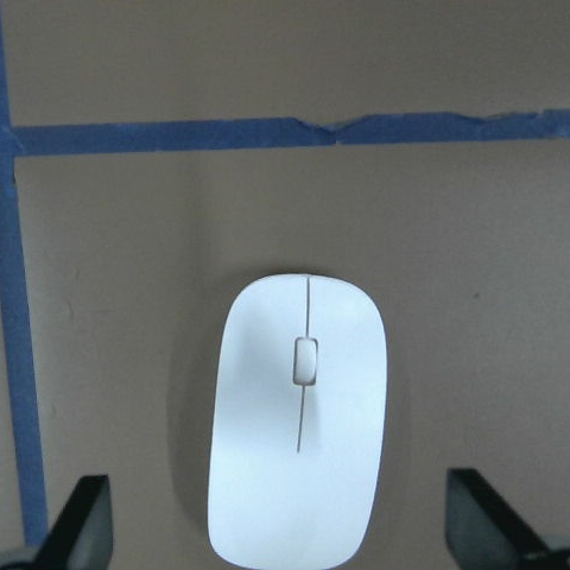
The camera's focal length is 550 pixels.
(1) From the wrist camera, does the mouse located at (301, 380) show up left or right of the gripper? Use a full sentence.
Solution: Horizontally, the mouse located at (301, 380) is offset from the gripper to the right.
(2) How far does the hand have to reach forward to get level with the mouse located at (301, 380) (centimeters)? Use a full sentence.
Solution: For the fingertips to be even with the mouse located at (301, 380), the arm must advance 3cm.
